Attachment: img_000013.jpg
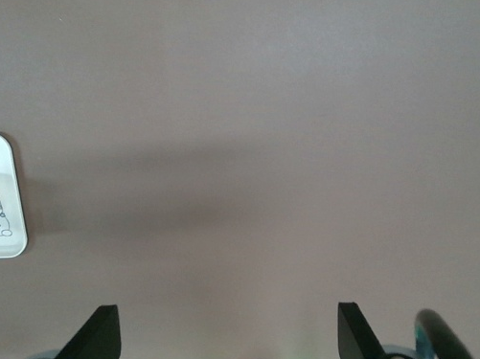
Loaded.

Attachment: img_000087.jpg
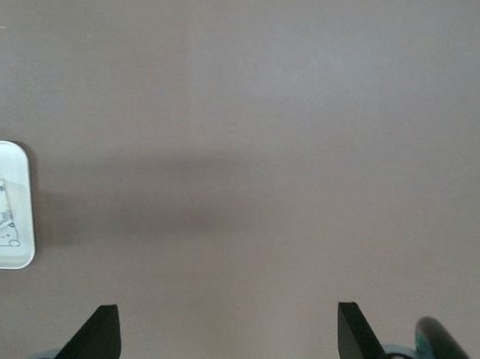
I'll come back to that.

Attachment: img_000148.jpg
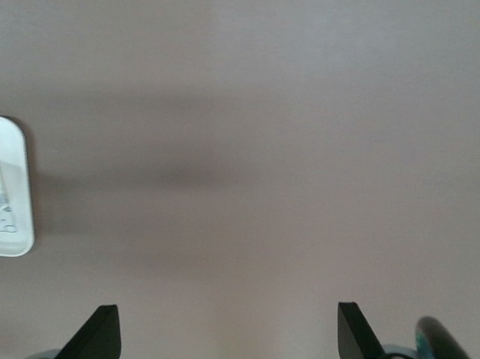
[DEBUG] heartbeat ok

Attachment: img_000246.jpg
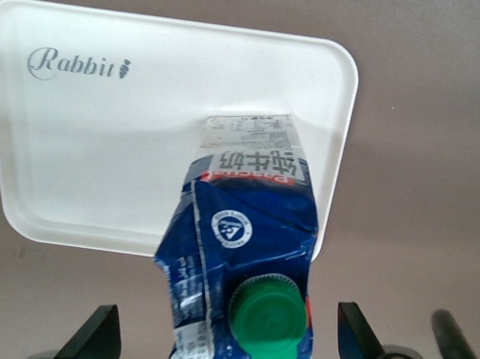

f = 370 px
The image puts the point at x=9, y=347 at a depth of 43.9 centimetres.
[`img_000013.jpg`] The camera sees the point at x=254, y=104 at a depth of 58.8 centimetres.
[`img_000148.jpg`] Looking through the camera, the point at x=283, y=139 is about 52.5 centimetres away.
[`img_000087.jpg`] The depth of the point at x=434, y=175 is 59.6 centimetres.
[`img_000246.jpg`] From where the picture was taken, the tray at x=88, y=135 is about 33.0 centimetres away.
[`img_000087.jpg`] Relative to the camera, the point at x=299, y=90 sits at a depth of 57.8 centimetres.
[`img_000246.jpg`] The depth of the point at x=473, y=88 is 29.9 centimetres.
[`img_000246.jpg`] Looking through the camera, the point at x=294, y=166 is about 19.4 centimetres away.
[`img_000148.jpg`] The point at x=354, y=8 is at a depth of 46.8 centimetres.
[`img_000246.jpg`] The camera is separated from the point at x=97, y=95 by 31.6 centimetres.
